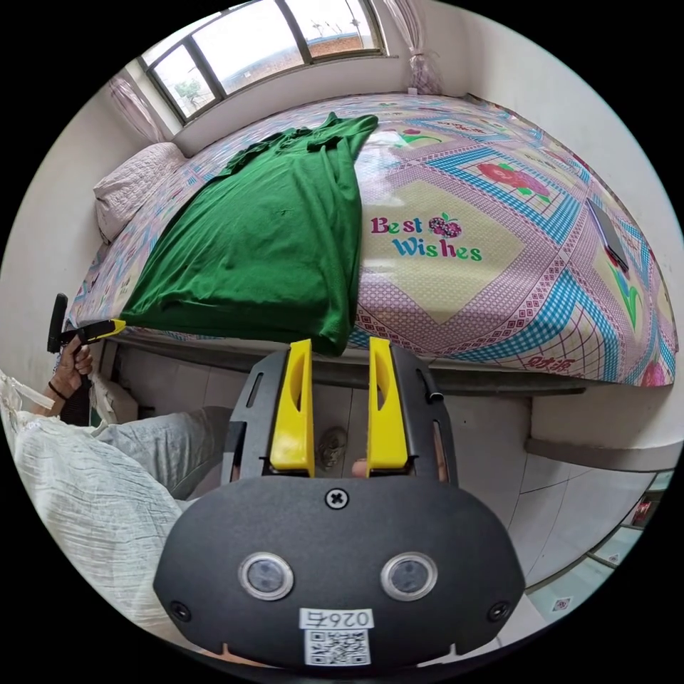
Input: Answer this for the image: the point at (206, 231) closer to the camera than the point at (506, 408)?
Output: Yes.
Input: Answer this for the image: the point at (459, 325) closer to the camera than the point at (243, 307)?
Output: Yes.
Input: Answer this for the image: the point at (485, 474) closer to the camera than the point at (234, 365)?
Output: No.
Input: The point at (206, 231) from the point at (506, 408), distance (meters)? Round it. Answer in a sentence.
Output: A straight line from the point at (206, 231) to the point at (506, 408) would be 1.41 m long.
